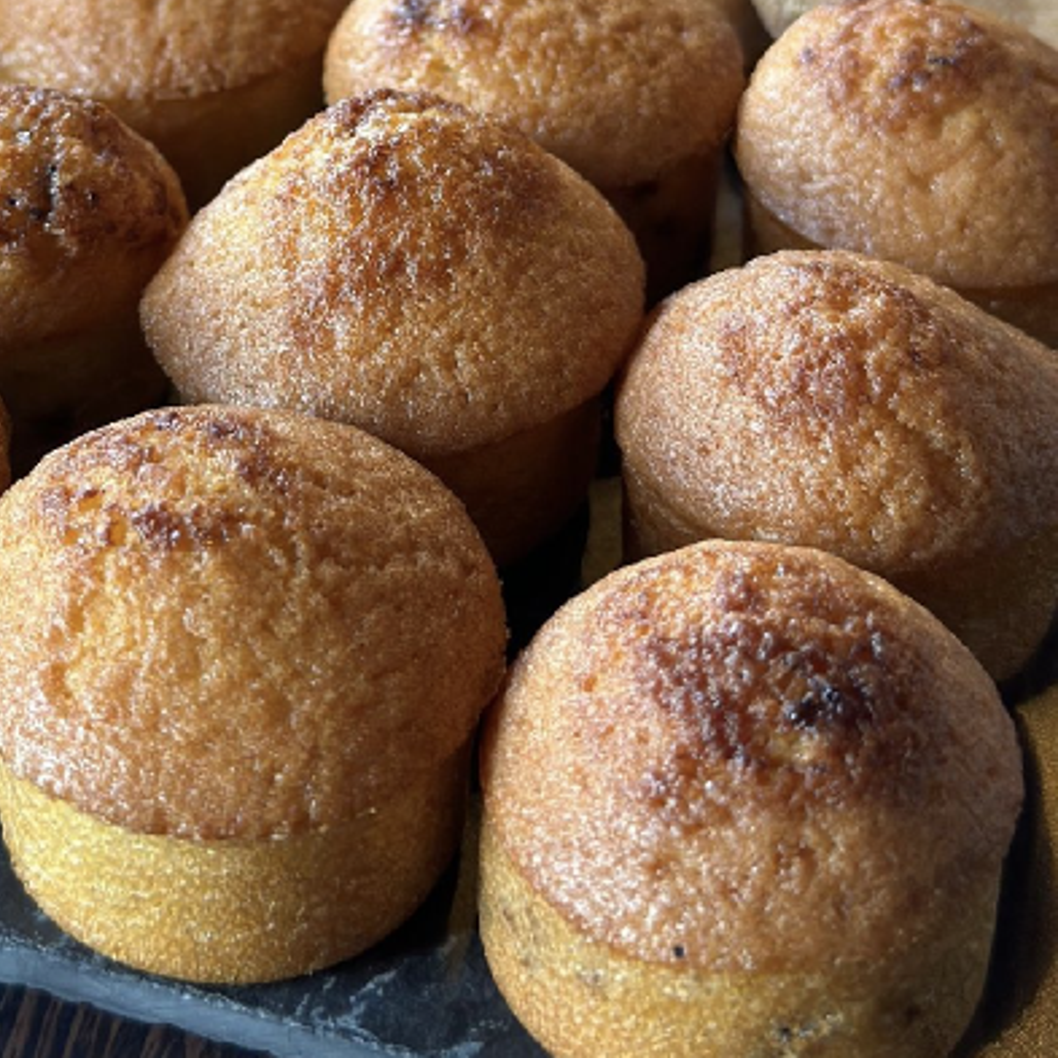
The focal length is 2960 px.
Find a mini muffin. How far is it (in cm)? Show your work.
Pixel: (227, 685)
Opposite edges: (211, 410), (243, 981)
Apparent size = √((243 - 211)² + (981 - 410)²) = 572 px
Actual size ≈ 5.3 cm
Depth = focal length × actual size / apparent size = 2960 × 5.3 / 572 = 27.4 cm
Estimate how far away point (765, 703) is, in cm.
26.5
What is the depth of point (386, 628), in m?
0.276
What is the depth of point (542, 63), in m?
0.326
